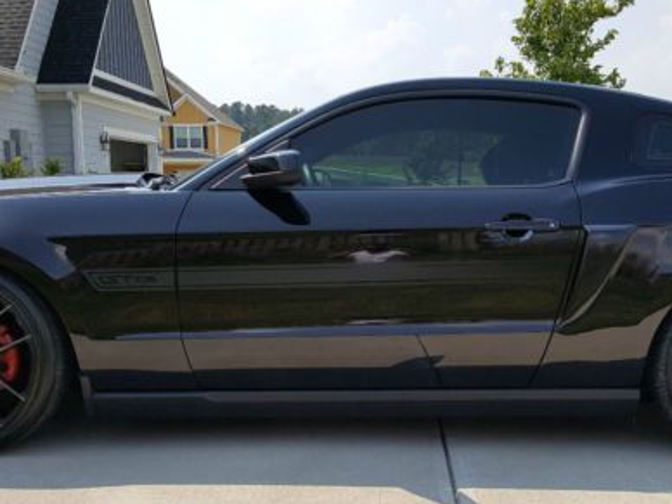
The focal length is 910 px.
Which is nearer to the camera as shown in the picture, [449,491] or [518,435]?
[449,491]

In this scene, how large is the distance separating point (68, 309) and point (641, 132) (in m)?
2.37

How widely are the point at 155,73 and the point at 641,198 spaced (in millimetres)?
22358

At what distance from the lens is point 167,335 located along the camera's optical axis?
3.59 meters

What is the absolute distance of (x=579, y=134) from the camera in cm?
363

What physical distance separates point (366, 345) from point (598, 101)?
137 centimetres

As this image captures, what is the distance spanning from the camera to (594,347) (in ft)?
11.5

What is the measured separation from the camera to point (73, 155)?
18512 mm

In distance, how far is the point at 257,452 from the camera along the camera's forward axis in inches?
145

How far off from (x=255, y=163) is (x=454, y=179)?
786 millimetres

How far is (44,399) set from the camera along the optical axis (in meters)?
3.64

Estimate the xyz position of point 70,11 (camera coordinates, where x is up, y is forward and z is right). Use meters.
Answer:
(4.83, 18.90, -5.33)

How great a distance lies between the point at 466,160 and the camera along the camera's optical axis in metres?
3.64

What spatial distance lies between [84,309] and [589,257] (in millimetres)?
1971

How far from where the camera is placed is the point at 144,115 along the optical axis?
76.6 feet

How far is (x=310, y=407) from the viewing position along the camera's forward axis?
360cm

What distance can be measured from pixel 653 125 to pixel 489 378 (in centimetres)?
122

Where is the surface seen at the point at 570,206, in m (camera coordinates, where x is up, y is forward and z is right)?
(0.17, 3.49, 0.91)

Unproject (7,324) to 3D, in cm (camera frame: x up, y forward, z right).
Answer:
(-29, 372, -131)
